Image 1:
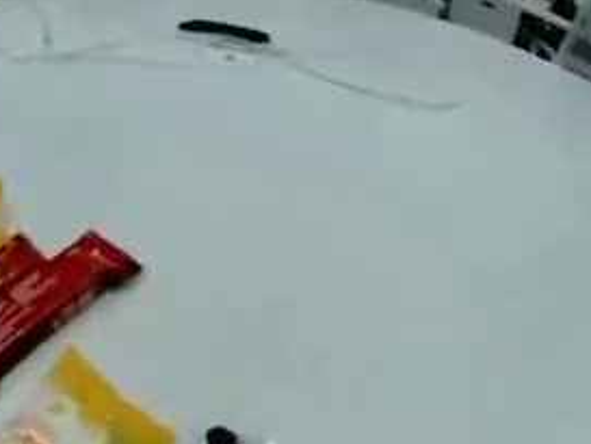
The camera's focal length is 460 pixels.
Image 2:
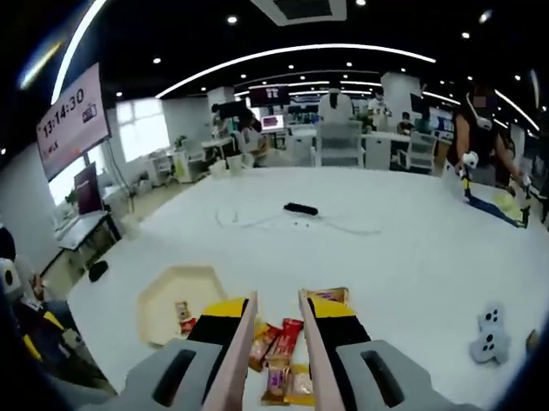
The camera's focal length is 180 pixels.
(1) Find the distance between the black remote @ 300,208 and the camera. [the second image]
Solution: 57.7 cm
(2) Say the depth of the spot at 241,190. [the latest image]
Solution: 82.0 cm
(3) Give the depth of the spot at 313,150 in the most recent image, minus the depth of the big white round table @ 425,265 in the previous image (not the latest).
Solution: 163.5 cm
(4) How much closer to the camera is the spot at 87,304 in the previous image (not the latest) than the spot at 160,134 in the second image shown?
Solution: 409.6 cm
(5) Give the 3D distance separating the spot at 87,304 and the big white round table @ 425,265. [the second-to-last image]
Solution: 17.0 cm
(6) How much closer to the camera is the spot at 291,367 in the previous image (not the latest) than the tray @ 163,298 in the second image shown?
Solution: 13.6 cm
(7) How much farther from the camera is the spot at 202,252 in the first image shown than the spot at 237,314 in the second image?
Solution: 14.5 cm
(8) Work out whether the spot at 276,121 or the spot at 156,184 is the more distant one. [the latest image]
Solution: The spot at 156,184
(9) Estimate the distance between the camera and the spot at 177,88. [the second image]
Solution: 425.5 cm
